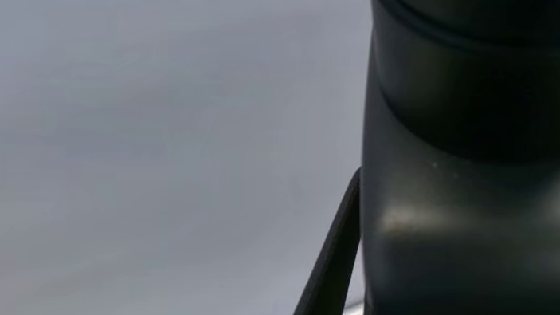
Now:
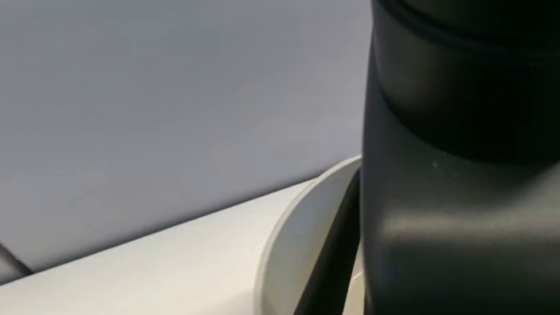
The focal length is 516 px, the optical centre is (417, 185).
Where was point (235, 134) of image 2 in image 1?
[239, 290]
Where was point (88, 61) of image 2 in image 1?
[106, 243]
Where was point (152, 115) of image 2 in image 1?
[162, 282]
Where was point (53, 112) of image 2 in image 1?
[70, 289]
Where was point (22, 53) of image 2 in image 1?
[48, 244]
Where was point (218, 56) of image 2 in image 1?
[226, 227]
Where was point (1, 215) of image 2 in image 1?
out of view
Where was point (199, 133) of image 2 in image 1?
[205, 293]
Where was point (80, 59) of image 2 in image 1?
[99, 243]
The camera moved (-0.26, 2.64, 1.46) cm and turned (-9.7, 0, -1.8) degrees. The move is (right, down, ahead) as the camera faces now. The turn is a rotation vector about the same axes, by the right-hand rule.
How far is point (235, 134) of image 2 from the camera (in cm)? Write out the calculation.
In image 1: (239, 290)
Lens distortion: small
Without the rotation = (239, 290) rotated by (9.7, 0, 1.8) degrees = (241, 196)
Shift in y = 196 - 134 = 62 px
Pixels from centre = 196 - 185 = 11 px
Depth = (focal length · move down - pixels from centre · move ahead) / shift = (516 · 2.64 - 11 · 1.46) / 62 = (1362.24 - 16.06) / 62 = 1346.18 / 62 = 21.7 cm
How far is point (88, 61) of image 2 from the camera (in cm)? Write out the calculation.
In image 1: (106, 243)
Lens distortion: small
Without the rotation = (106, 243) rotated by (9.7, 0, 1.8) degrees = (107, 146)
Shift in y = 146 - 61 = 85 px
Pixels from centre = 146 - 185 = -39 px
Depth = (focal length · move down - pixels from centre · move ahead) / shift = (516 · 2.64 - (-39) · 1.46) / 85 = (1362.24 - (-56.94)) / 85 = 1419.18 / 85 = 16.7 cm
